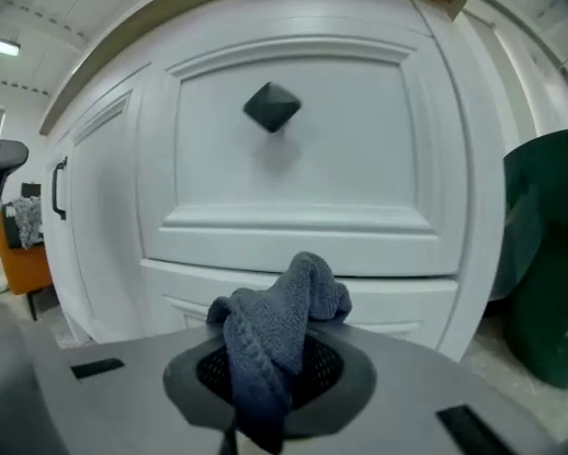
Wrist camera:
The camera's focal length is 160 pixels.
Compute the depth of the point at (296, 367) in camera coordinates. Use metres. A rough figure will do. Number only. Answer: 0.06
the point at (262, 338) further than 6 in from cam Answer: No.
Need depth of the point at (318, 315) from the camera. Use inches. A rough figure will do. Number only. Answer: 4
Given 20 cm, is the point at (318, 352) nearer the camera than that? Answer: Yes.
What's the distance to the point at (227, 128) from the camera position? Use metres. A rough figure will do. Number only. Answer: 0.31
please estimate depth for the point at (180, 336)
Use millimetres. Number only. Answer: 65
